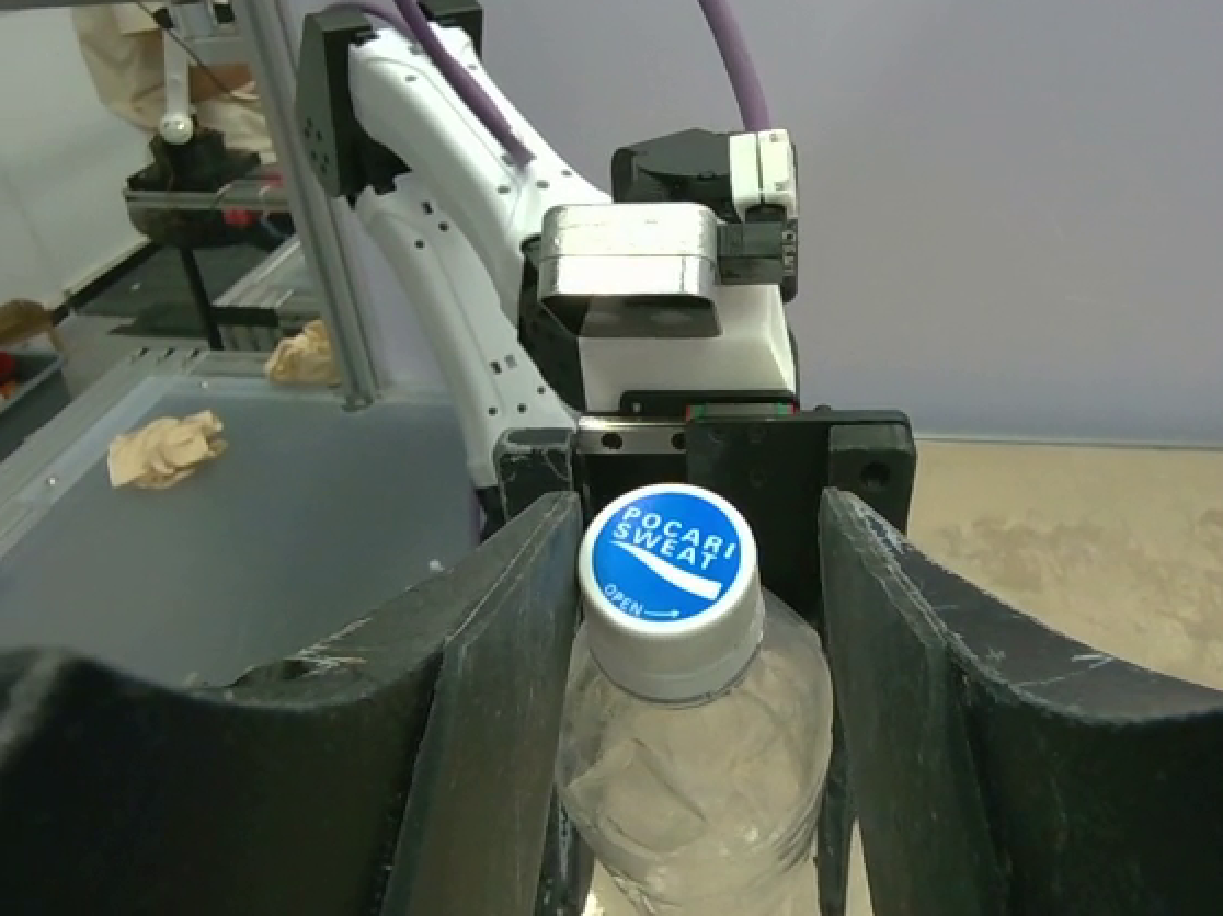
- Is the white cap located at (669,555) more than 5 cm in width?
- Nope.
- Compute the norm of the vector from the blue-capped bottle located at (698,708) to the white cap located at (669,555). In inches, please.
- About 1.1 in.
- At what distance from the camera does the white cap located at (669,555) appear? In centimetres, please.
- About 13.8 cm.
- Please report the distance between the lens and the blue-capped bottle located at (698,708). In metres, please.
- About 0.143 m.
